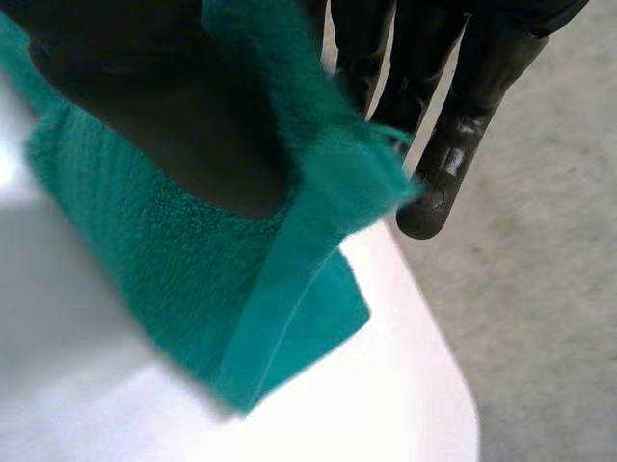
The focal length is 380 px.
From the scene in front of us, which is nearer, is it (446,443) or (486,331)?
(446,443)

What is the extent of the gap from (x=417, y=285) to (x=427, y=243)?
2.81 inches

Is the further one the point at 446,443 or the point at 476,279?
the point at 476,279

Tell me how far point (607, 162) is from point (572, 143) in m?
0.048

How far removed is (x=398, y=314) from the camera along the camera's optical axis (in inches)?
19.75

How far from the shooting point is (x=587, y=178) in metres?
0.504

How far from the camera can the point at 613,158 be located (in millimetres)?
489

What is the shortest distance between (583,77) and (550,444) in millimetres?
539

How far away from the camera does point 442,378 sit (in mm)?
520

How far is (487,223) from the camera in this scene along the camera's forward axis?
566 mm

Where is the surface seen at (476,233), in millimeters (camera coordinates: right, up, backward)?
(260, -8, -574)

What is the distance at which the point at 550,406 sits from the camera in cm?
57.1

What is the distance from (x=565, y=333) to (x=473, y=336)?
0.124 m

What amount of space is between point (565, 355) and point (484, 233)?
0.697 feet

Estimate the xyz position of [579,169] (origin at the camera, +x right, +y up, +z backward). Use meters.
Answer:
(0.370, 0.078, -0.506)

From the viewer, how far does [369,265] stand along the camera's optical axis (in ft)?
1.666

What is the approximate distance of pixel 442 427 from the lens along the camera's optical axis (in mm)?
446

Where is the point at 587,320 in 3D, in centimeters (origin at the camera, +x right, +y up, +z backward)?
(40.0, -13.2, -53.2)

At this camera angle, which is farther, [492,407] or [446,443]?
[492,407]

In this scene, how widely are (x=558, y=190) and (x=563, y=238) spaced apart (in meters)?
0.068

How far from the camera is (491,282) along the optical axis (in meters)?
0.577
